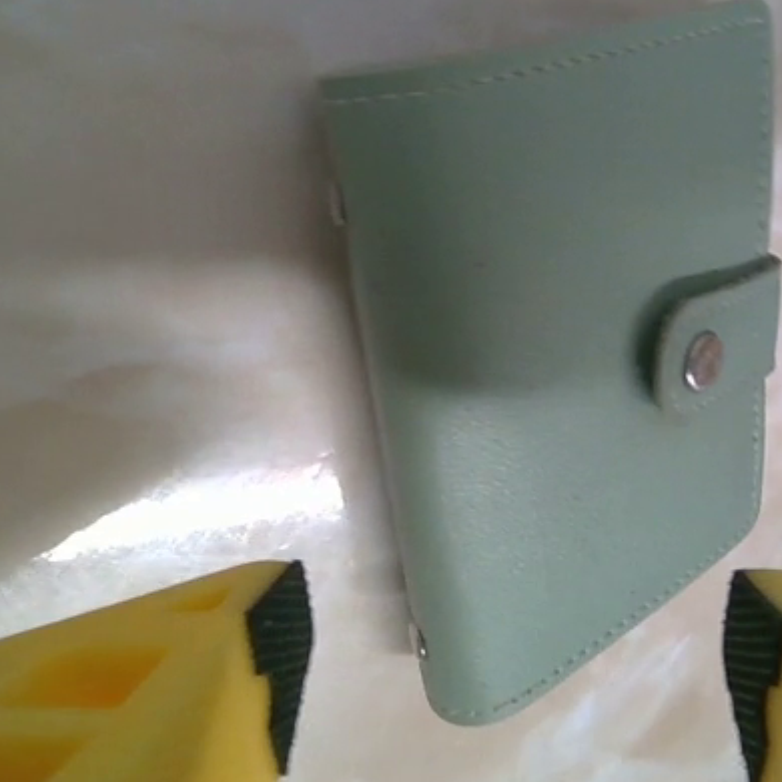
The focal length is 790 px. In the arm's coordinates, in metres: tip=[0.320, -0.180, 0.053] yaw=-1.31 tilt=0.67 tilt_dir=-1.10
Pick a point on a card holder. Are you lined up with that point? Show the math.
Card holder: at (556, 349)
Spot straight below the gripper: (416, 514)
Gap right in the image ≈ 0.021 m
Gap up in the image ≈ 0.021 m
Image right, in the arm's axes = (cos(yaw), sin(yaw)) = (cos(-1.31), sin(-1.31)) = (0.258, -0.966)
Image up, in the arm's axes = (-sin(yaw), cos(yaw)) = (0.966, 0.258)
Move = gap right × image right + gap up × image up = 0.021 × (0.258, -0.966) + 0.021 × (0.966, 0.258) = (0.026, -0.015) m
Target = tip + move = (0.320, -0.180) + (0.026, -0.015) = (0.346, -0.195) m
Length of the move = √(0.026² + (-0.015)²) = 0.030 m
Lined up (within 0.02 m)? 0.030 ≥ 0.02, so no
